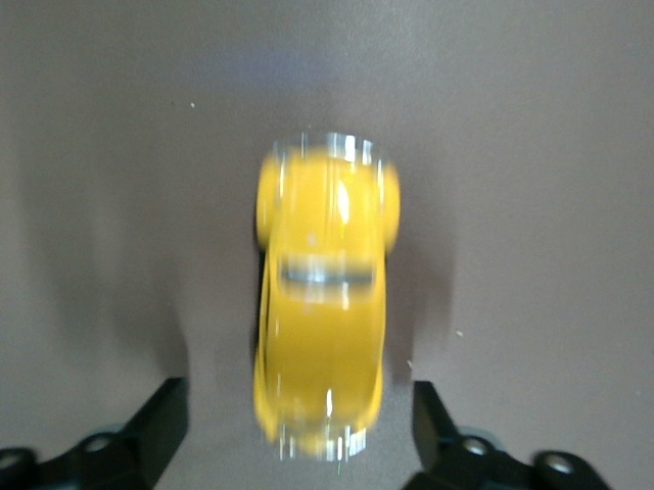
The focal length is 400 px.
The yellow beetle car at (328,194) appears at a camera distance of 11.8 centimeters.
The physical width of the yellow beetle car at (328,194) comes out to 3.9 centimeters.
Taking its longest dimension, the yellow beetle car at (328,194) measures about 11.2 centimeters.
